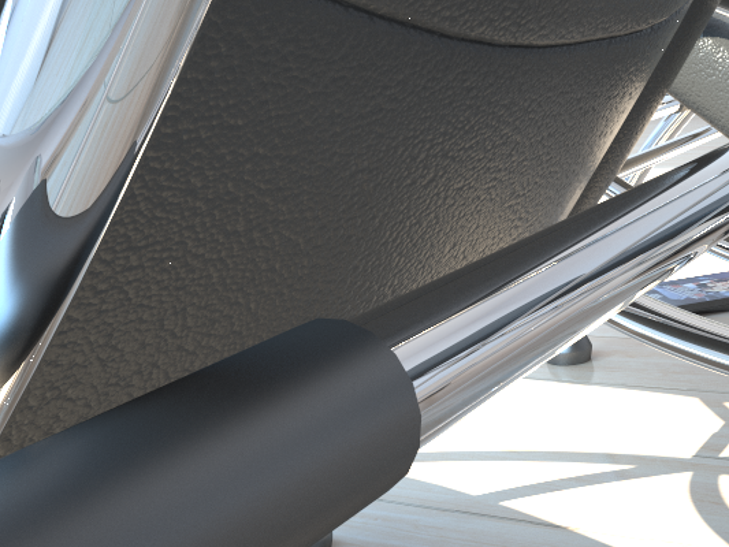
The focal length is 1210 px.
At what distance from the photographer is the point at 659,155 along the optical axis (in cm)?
127

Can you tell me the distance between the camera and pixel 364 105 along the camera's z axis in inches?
13.6

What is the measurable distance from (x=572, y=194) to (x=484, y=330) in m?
0.36

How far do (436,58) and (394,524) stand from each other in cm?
113

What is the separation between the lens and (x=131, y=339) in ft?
1.14

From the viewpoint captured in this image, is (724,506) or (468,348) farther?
(724,506)

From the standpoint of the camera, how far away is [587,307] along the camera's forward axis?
0.26 metres

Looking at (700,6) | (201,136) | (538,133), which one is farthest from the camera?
(700,6)

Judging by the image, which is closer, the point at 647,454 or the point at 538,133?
the point at 538,133

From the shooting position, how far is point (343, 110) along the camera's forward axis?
0.34 m

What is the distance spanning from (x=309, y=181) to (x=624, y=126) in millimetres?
413

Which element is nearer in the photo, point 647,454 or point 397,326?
point 397,326

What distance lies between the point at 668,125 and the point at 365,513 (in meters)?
0.76

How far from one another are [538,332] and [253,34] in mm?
111

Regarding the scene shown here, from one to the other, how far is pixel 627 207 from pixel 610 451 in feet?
4.33

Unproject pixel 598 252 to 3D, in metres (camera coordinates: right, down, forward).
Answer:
(0.05, 0.00, 0.28)

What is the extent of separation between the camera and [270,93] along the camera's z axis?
1.04ft

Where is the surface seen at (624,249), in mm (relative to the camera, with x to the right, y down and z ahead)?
(61, -6, 286)

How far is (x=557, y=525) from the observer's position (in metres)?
1.38

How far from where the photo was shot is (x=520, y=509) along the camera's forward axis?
4.70ft

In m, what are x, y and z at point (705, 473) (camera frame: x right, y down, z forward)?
(0.41, 0.24, 1.48)

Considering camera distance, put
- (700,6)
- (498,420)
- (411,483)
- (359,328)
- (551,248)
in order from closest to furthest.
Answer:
(359,328) < (551,248) < (700,6) < (411,483) < (498,420)

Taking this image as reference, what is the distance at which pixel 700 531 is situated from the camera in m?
1.33
